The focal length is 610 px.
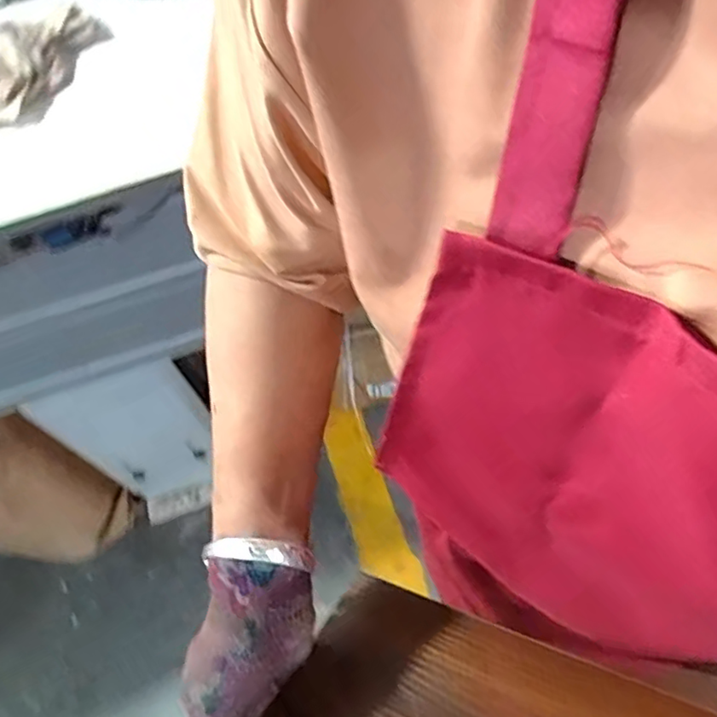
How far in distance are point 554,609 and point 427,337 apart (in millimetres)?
176

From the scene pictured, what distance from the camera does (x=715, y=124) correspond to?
0.458ft

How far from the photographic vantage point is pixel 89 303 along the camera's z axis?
0.84 metres

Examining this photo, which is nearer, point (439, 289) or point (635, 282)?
point (635, 282)

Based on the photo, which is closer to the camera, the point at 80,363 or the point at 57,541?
the point at 80,363

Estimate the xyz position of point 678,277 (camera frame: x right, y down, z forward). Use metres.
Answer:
(0.085, -0.021, 0.157)

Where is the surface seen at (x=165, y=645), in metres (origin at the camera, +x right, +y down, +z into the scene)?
(-0.438, 0.662, 1.403)

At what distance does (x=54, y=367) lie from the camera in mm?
904

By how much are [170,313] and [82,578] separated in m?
0.83

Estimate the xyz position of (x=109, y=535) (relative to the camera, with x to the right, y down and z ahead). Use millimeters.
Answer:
(-556, 404, 1404)

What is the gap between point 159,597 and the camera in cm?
141.7

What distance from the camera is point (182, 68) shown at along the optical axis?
1019 millimetres

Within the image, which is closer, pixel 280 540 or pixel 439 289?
pixel 439 289

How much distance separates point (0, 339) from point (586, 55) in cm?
88.9

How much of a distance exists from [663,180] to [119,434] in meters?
1.15

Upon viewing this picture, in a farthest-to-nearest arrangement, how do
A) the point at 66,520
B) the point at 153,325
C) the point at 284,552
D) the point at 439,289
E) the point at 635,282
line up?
the point at 66,520 > the point at 153,325 > the point at 284,552 > the point at 439,289 > the point at 635,282

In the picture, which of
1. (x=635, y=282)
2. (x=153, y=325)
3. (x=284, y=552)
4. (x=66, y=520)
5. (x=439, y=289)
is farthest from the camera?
(x=66, y=520)

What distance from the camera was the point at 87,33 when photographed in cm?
81.9

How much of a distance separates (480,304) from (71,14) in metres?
0.85

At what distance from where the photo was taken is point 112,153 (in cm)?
97.4

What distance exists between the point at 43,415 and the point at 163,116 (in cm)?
51.5

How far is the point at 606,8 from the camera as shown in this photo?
139 mm

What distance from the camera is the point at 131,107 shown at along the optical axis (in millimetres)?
953
